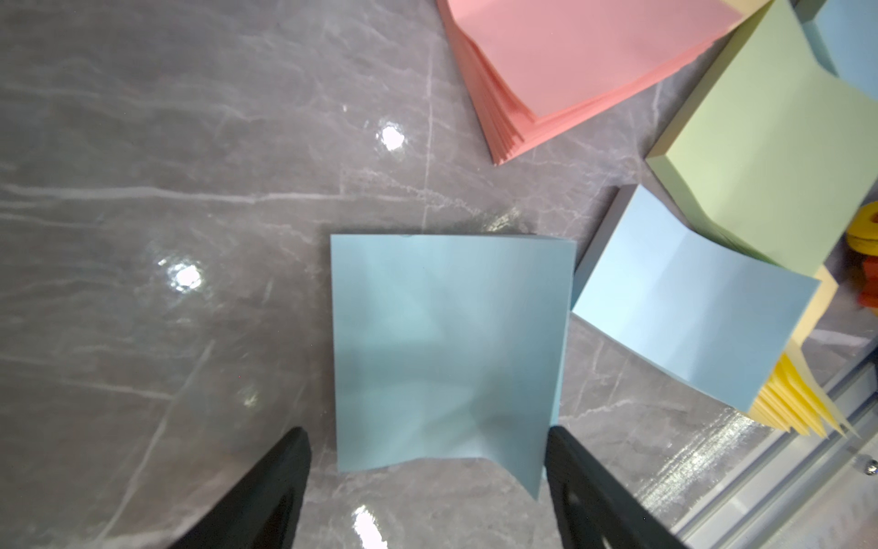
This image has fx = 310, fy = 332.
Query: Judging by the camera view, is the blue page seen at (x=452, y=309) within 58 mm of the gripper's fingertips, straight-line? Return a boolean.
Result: true
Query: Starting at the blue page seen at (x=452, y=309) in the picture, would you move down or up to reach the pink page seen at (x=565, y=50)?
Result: up
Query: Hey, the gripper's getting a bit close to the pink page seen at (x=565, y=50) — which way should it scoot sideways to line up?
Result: right
